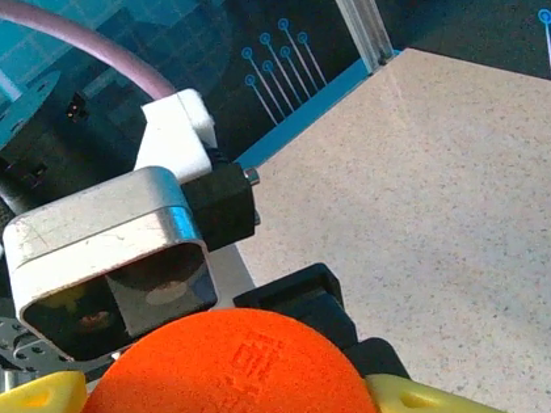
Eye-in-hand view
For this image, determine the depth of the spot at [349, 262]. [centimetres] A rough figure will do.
59
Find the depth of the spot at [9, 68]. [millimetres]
650
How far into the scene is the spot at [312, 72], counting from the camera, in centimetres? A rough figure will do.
88
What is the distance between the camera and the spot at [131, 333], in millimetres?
124
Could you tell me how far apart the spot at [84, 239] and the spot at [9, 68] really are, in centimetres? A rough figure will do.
66
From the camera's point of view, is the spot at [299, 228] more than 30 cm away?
Yes.
